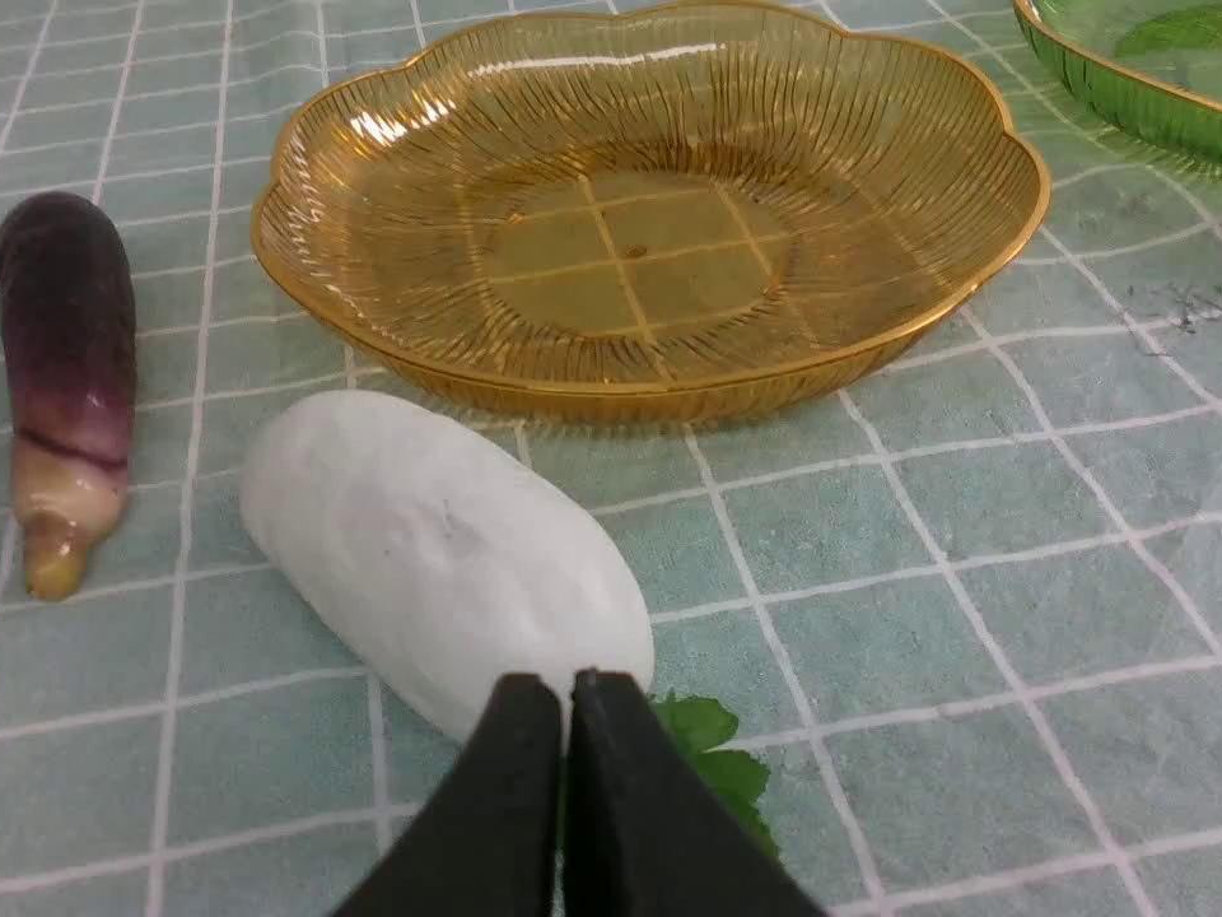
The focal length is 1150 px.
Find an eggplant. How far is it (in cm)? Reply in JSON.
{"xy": [66, 371], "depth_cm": 32.1}
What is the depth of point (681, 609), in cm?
28.3
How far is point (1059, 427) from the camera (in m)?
0.320
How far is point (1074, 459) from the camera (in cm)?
31.1
